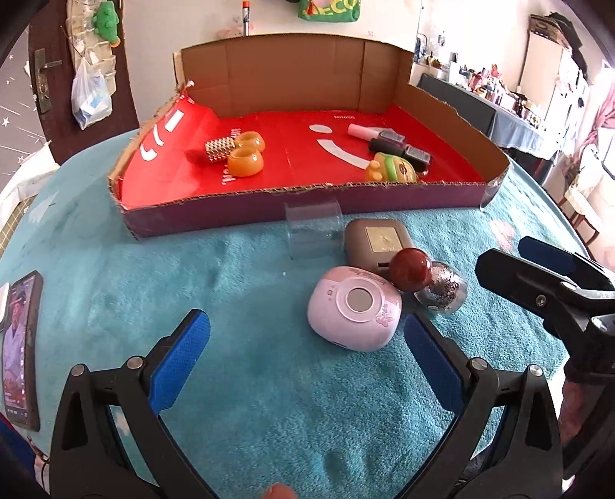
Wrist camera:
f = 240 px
I'd like to know the distance between the studded block at (220, 150) and the brown case at (378, 241).
=> 18.1 centimeters.
i need the depth for the red ball cap at (427, 278)
=> 12.3 centimeters.
Report the depth value at the cardboard tray at (246, 199).
=> 14.8 centimeters.
